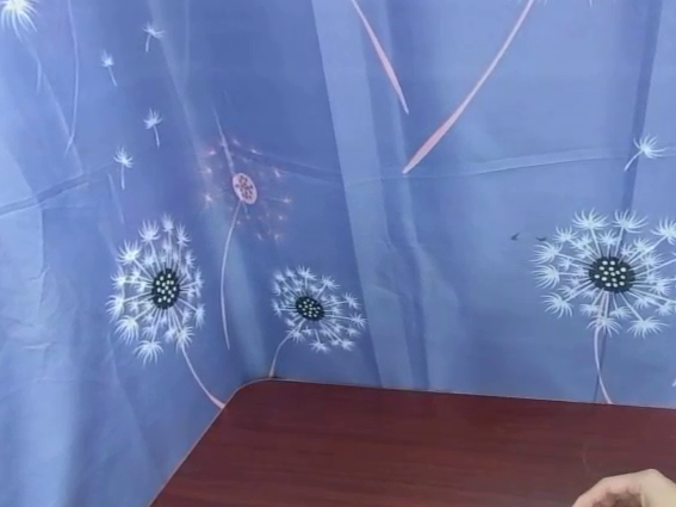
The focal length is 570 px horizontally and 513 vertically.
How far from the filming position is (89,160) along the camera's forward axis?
1.802 ft

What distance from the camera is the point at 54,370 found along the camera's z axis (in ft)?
1.686

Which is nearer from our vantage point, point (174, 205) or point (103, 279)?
point (103, 279)

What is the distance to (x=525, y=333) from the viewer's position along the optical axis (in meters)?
0.649

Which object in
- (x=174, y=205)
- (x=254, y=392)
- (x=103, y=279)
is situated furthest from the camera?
(x=254, y=392)

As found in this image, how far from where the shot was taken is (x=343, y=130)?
57.7cm

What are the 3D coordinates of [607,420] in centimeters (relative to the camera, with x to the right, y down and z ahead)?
(33.6, 23.2, 65.3)

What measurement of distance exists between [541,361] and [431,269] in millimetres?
195

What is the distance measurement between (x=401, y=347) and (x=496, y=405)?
157mm

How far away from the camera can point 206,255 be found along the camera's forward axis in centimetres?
74.8

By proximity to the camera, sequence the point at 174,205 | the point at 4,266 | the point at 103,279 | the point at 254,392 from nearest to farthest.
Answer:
the point at 4,266, the point at 103,279, the point at 174,205, the point at 254,392

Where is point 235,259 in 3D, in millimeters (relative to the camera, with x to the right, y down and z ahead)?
(-131, 11, 777)

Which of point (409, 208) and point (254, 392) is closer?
point (409, 208)

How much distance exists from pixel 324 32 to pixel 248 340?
47.4 centimetres

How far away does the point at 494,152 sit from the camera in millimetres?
537

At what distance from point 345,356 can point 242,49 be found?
16.63 inches

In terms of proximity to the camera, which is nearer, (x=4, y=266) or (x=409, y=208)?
(x=4, y=266)

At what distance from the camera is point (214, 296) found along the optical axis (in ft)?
2.521

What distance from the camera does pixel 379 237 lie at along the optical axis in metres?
0.632

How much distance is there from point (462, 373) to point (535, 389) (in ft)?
0.324

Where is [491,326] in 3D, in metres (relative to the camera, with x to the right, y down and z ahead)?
(0.185, 0.098, 0.661)

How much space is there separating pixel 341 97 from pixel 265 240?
0.238m

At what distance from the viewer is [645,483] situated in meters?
0.440
